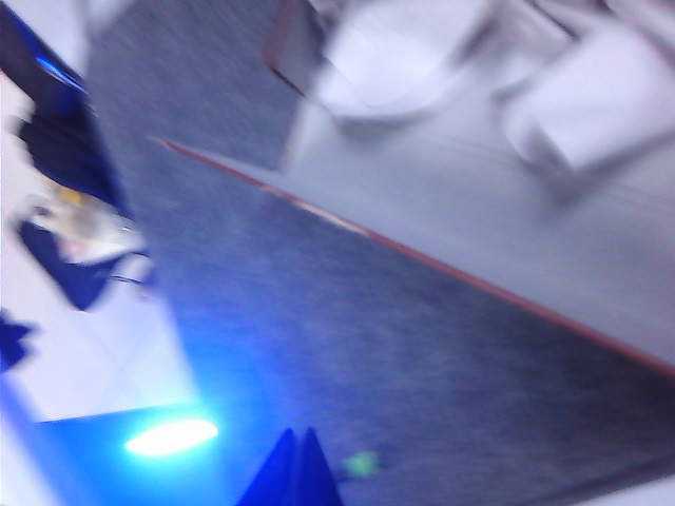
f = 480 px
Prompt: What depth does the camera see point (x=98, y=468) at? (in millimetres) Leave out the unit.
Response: 419

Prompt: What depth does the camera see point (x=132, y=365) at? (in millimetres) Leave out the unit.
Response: 1111

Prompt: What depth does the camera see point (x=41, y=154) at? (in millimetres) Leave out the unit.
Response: 687

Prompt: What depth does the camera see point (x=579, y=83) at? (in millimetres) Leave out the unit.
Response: 128

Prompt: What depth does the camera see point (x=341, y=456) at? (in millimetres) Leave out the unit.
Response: 169

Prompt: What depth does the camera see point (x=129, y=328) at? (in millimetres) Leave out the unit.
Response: 1122

